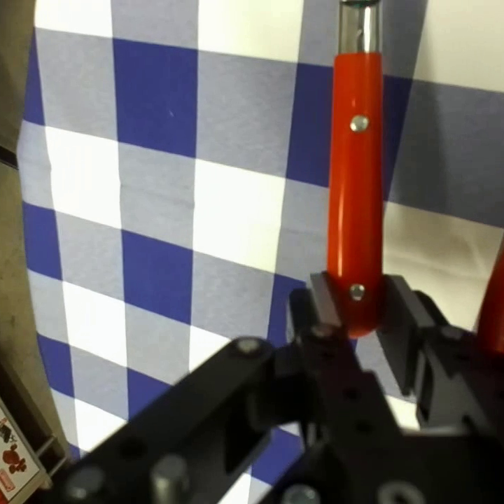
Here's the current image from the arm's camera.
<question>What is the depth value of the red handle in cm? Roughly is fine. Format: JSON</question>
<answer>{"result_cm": 16}</answer>
